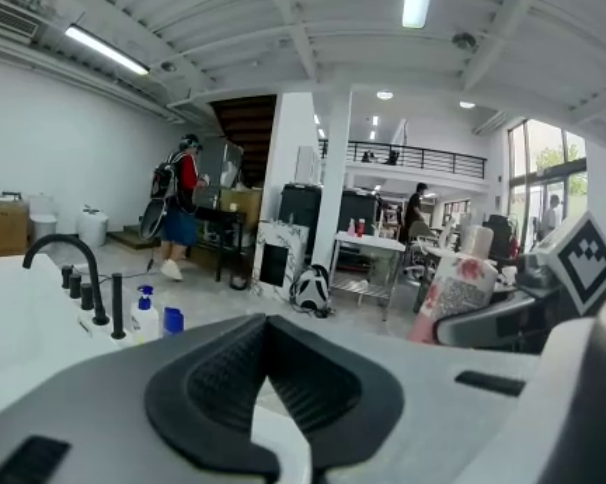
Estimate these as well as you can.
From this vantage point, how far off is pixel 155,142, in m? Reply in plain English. Pixel 155,142 sits 3.426 m from the camera.
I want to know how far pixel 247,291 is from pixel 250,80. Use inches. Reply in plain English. Taking depth into account, pixel 247,291 and pixel 250,80 are 115.3 in apart.
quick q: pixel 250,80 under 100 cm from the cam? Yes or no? No
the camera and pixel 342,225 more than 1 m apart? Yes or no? Yes
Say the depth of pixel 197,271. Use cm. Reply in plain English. Measured from the camera, pixel 197,271 is 256.8 cm away.
